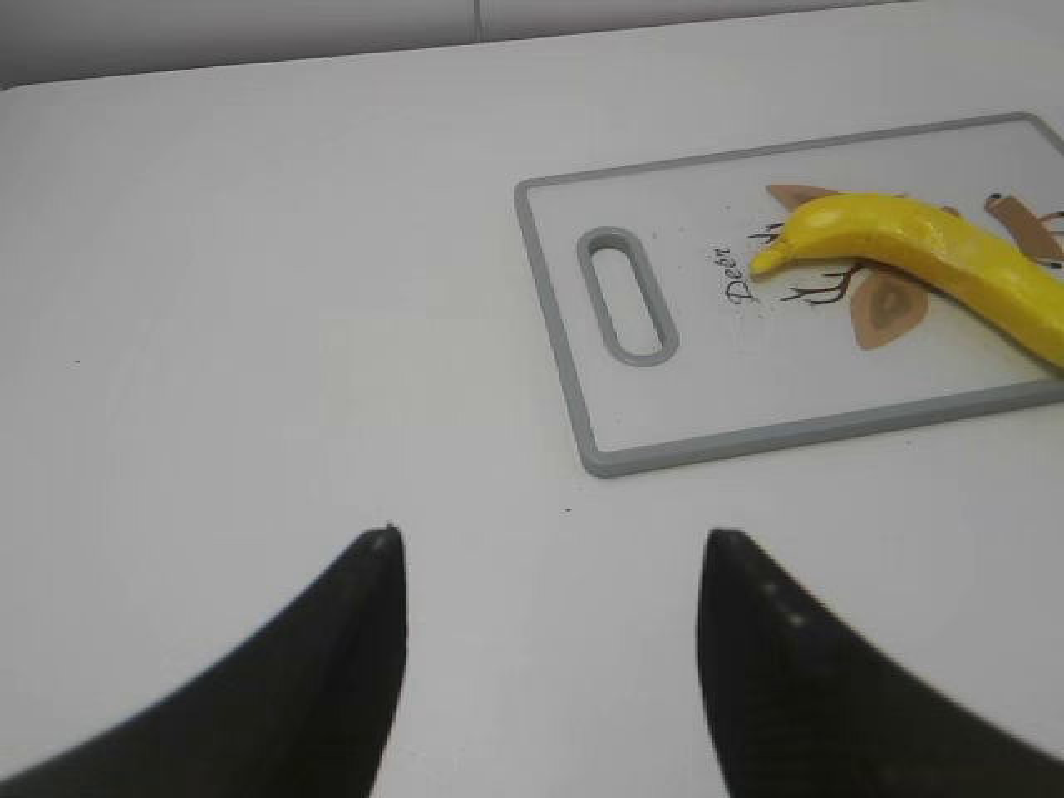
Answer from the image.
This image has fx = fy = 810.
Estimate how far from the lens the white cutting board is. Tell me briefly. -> I'd say 16.8 inches.
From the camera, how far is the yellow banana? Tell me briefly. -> Close to 16.8 inches.
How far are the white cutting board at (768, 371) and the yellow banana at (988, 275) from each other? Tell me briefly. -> ~4.9 inches
